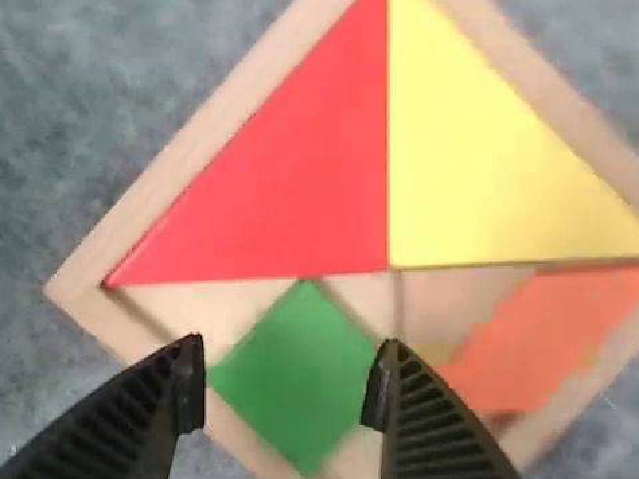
Q: With scissors working down from the picture's top, which of the green square or the red triangle do they reach first?
A: the red triangle
Q: Swinging the camera right or left would put the tray seen at (93, 296) closer to the centre of view. Which is it?
A: left
Q: Turn the image a quarter turn counterclockwise. Which of the red triangle or the green square would then be further left?
A: the red triangle
